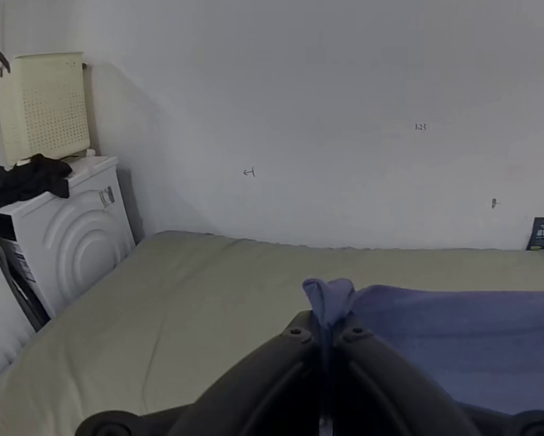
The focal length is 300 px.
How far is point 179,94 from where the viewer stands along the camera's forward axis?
1.14m

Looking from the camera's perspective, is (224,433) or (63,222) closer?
(224,433)

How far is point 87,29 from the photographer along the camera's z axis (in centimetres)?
112.3

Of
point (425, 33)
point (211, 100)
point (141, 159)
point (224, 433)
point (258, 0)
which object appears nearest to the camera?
point (224, 433)

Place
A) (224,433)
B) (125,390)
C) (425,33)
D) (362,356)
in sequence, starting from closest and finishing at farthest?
1. (224,433)
2. (362,356)
3. (125,390)
4. (425,33)

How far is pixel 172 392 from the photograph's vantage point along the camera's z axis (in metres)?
0.62

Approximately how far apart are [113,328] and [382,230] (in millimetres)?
1018

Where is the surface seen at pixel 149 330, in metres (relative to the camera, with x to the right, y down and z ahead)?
(-0.359, 0.325, 0.799)

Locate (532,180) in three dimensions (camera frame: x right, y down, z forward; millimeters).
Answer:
(1014, -121, 864)

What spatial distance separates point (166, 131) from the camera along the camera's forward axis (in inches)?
48.42

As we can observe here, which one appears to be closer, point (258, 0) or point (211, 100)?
point (258, 0)

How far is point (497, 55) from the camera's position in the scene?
28.47 inches

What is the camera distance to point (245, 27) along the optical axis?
950 mm

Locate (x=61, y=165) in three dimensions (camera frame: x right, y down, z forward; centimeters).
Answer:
(-82.0, -17.0, 97.7)

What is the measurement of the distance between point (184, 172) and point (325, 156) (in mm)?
620

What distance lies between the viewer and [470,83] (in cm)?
80.3

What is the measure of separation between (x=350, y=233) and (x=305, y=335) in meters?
1.13

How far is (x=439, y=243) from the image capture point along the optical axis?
109.4 cm

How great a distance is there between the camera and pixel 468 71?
78.7cm

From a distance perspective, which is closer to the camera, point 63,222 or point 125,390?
point 125,390

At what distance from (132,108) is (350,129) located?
0.97m

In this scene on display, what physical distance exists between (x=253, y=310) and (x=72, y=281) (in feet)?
2.39

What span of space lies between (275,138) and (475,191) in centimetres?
80.7
